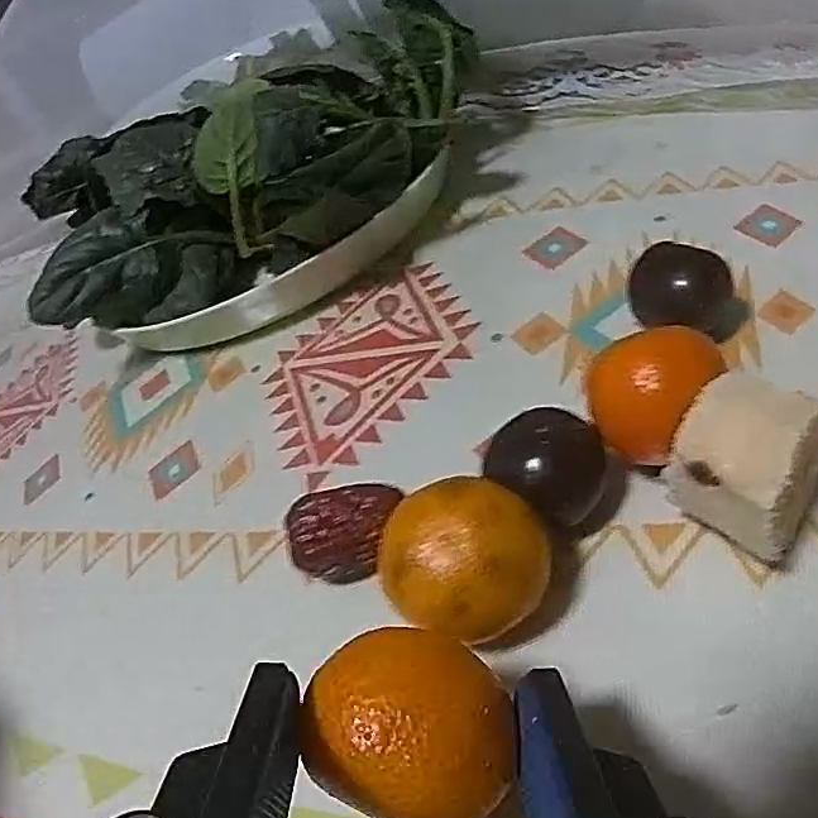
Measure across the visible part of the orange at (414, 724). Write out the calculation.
Physical size: about 3.0 cm
Edge pixels: (370, 814), (457, 641)
Apparent size = sqrt((457 - 370)^2 + (814 - 641)^2) = 194 px
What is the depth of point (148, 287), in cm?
26.9
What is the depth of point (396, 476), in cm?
20.2
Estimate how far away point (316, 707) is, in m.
0.114
